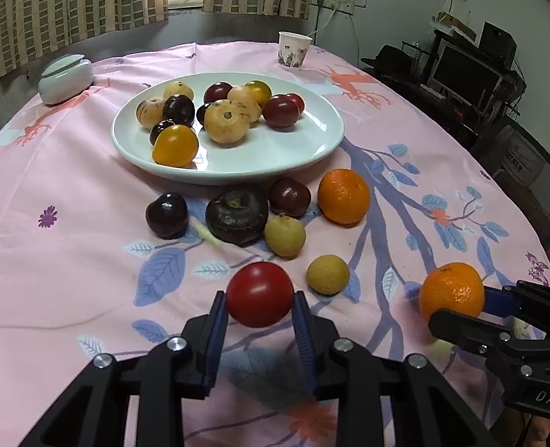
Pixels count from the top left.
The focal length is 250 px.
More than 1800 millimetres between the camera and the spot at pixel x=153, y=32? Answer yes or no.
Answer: No.
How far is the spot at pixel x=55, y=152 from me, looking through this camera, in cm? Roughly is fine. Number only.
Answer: 22
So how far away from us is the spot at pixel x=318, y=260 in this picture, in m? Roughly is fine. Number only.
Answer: 0.16
